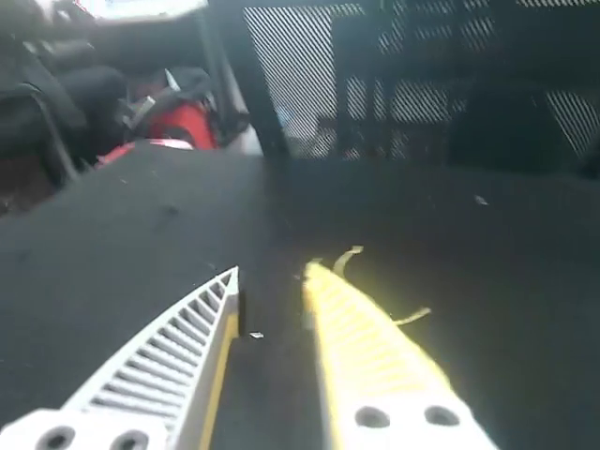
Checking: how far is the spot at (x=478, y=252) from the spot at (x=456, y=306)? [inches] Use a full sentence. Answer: The spot at (x=456, y=306) lies at a distance from the spot at (x=478, y=252) of about 2.7 in.
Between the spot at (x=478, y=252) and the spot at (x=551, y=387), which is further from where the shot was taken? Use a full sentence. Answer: Measured from the camera, the farther of the spot at (x=551, y=387) and the spot at (x=478, y=252) is the spot at (x=478, y=252).
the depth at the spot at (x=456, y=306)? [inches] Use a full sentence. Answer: Relative to the camera, the spot at (x=456, y=306) sits at a depth of 12.1 in.
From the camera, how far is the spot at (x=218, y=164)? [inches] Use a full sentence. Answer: Seen from the camera, the spot at (x=218, y=164) lies at a depth of 23.3 in.
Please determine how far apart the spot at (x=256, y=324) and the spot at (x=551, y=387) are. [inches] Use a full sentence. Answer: The spot at (x=551, y=387) lies at a distance from the spot at (x=256, y=324) of about 7.6 in.
